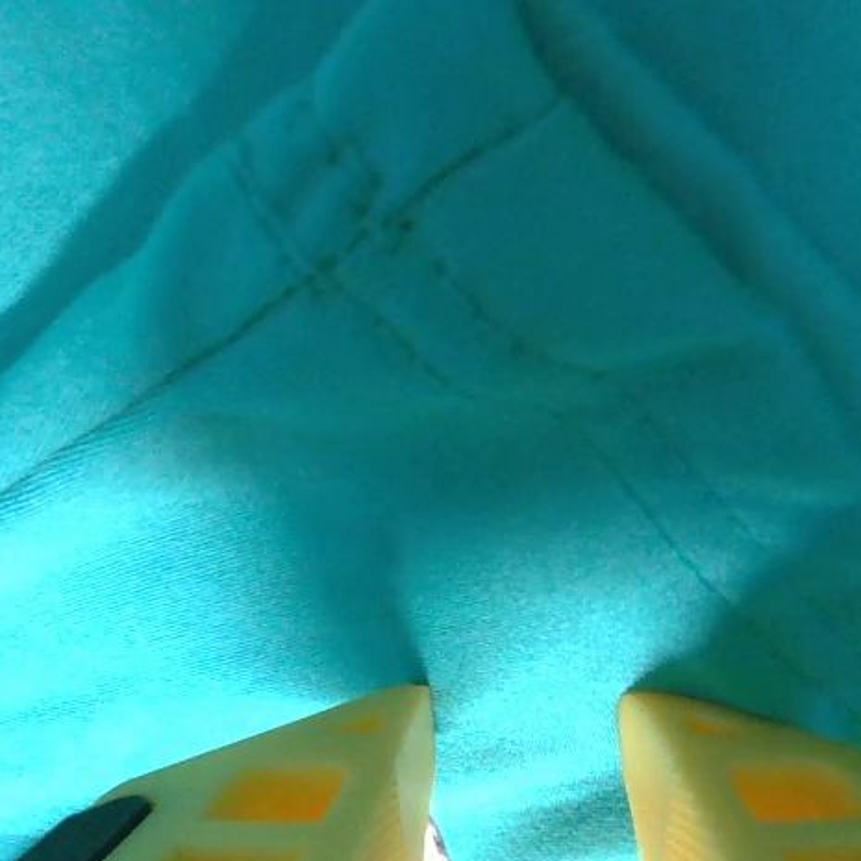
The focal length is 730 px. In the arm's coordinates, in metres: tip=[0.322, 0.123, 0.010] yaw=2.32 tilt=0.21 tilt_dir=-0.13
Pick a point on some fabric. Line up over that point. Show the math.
Fabric: pixel (586, 352)
Going straight down, the gripper lands at: (532, 721)
Gap right in the picture ~ 0.005 m
Gap up in the picture ~ 0.051 m
Picture right, in the arm's axes = (cos(yaw), sin(yaw)) = (cos(2.32), sin(2.32)) = (-0.681, 0.732)
Picture up, in the arm's axes = (-sin(yaw), cos(yaw)) = (-0.732, -0.681)
Move = gap right * picture right + gap up * picture up = 0.005 * (-0.681, 0.732) + 0.051 * (-0.732, -0.681) = (-0.041, -0.031) m
New position = tip + move = (0.322, 0.123) + (-0.041, -0.031) = (0.281, 0.092) m
Length of the move = sqrt((-0.041)**2 + (-0.031)**2) = 0.051 m
Lined up before the move (within 0.02 m)? 0.051 >= 0.02, so no
